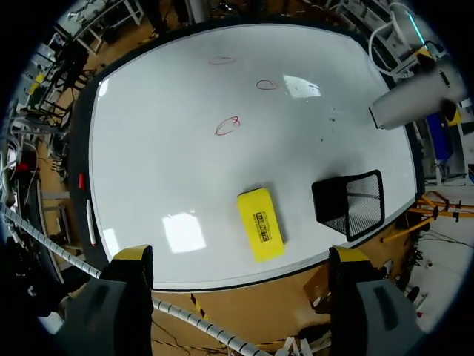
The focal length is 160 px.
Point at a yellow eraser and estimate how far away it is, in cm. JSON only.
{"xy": [255, 207], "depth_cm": 22.1}
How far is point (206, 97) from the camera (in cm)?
25.3
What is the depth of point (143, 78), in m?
0.257
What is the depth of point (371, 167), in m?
0.247
